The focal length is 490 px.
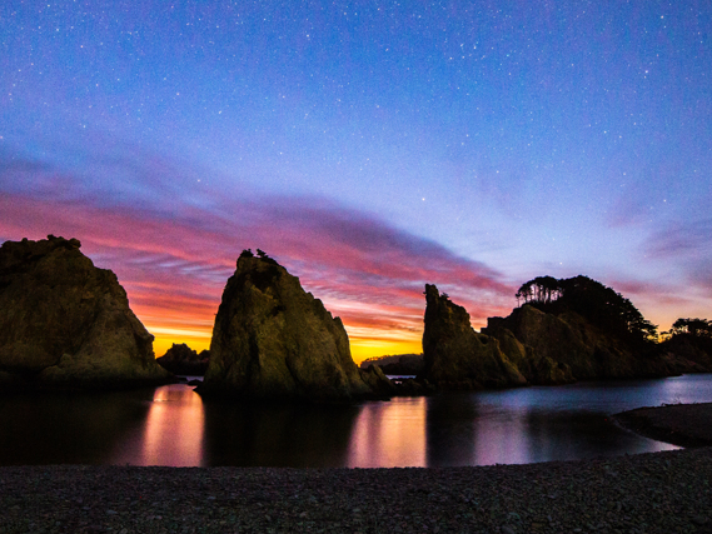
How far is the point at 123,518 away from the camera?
1163cm

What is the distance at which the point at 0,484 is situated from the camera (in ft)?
52.5

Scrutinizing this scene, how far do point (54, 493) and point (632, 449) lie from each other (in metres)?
28.8

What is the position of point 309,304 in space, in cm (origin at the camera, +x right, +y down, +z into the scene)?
(-610, 470, 6382)

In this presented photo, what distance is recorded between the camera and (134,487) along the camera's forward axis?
1543 centimetres

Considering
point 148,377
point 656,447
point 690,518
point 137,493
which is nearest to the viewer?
point 690,518

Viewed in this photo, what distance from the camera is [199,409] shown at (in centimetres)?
5232

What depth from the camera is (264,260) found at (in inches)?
2664

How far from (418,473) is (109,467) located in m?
12.5

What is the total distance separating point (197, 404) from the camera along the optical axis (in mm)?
56642

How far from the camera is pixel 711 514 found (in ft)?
38.0

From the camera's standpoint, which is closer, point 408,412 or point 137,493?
point 137,493

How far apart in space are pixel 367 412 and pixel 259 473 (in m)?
34.5

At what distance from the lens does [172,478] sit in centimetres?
1736

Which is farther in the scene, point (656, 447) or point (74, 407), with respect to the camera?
point (74, 407)

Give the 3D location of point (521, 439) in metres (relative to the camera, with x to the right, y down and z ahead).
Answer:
(11.57, 12.04, 36.79)

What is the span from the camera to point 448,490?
13.8 m

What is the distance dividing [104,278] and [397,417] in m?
51.3

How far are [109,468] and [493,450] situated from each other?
22.2 meters

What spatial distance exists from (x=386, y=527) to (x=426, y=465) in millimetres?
17242

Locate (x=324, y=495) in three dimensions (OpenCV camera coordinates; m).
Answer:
(-0.87, 5.98, 13.77)

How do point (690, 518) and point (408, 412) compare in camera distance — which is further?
point (408, 412)

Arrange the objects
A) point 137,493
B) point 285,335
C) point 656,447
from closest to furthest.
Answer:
point 137,493, point 656,447, point 285,335
